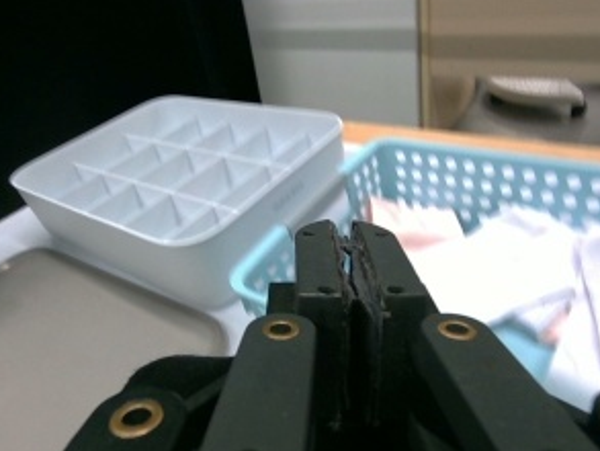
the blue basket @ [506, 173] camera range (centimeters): 34
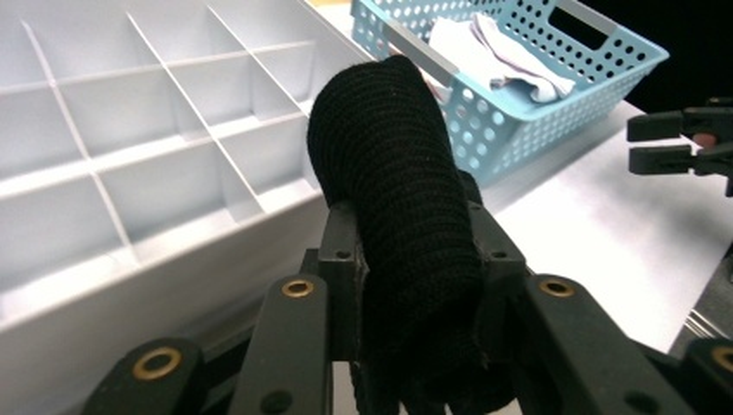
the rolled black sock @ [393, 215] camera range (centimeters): 8
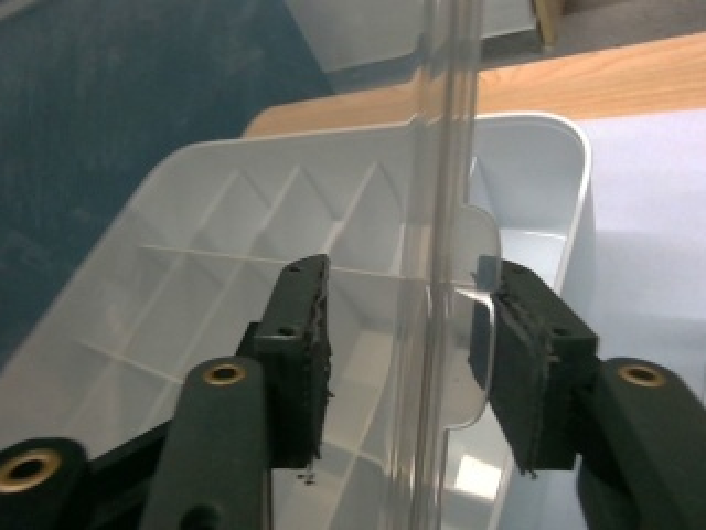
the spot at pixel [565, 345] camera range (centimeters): 7
